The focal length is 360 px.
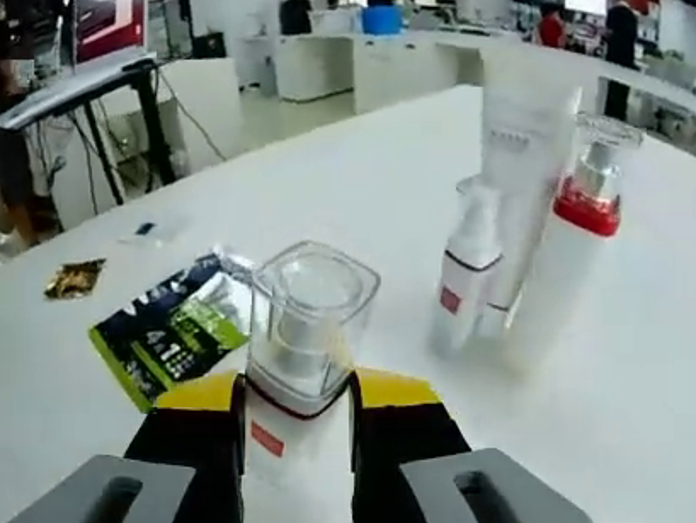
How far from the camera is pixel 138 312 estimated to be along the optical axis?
266mm

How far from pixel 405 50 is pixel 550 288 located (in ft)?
8.938

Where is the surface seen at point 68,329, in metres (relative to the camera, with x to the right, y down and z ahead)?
(-0.242, 0.070, 0.246)

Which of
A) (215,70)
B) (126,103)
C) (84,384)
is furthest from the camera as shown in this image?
(215,70)

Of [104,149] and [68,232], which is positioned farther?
[104,149]

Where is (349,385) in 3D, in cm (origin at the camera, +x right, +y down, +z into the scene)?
(0.1, 3.7, 10.4)

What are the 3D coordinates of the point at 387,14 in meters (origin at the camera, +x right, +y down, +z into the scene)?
(0.400, -2.028, 2.488)

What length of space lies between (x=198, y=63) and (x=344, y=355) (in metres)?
2.041

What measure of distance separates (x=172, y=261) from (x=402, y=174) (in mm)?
299

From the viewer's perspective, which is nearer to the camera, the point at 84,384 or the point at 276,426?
the point at 276,426

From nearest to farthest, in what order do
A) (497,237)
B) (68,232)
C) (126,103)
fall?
(497,237) < (68,232) < (126,103)

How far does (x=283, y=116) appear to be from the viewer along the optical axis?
10.537 feet

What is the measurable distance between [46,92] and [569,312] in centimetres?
71.3

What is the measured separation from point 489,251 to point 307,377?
0.419 ft

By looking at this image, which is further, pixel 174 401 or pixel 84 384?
pixel 84 384

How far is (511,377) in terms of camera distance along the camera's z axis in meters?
0.218

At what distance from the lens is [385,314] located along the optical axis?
271mm

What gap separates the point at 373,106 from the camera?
2.871 m

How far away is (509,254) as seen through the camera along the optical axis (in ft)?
0.633

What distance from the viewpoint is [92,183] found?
57.67 inches

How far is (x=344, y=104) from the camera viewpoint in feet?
11.236

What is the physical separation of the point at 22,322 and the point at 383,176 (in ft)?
1.490

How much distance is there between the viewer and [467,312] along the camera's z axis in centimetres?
20.3
